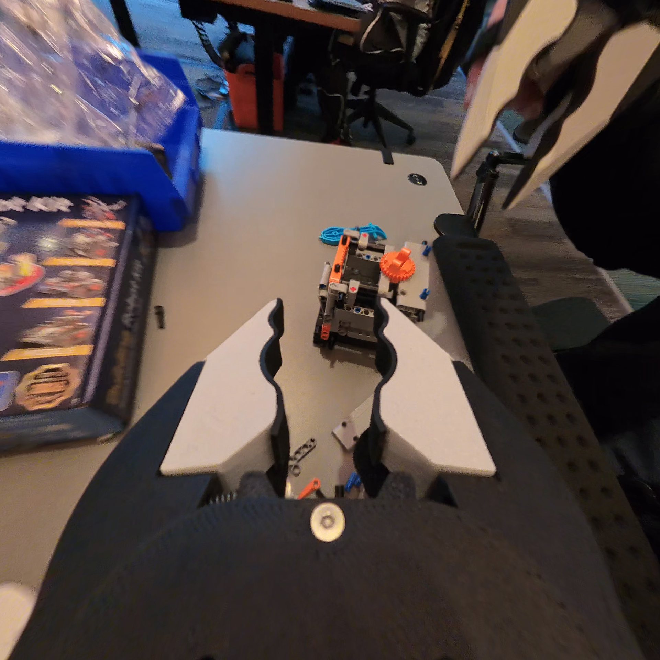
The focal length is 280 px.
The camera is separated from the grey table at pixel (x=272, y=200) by 16 in.
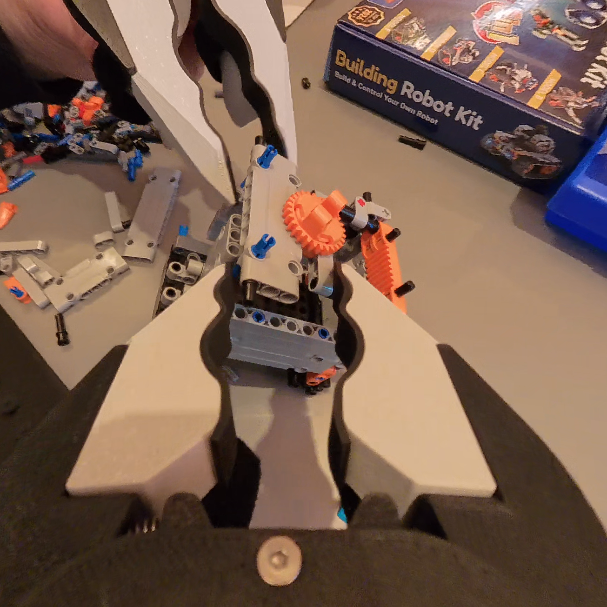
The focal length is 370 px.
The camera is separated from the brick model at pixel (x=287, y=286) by 5 in.
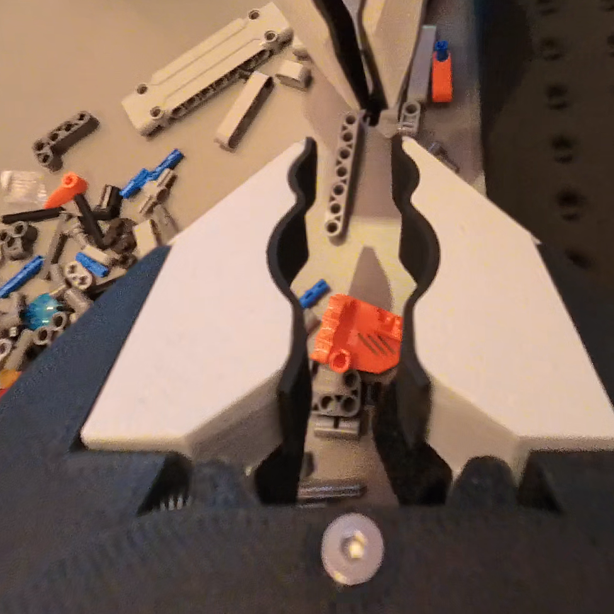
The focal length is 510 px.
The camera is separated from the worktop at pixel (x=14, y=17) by 11 in.
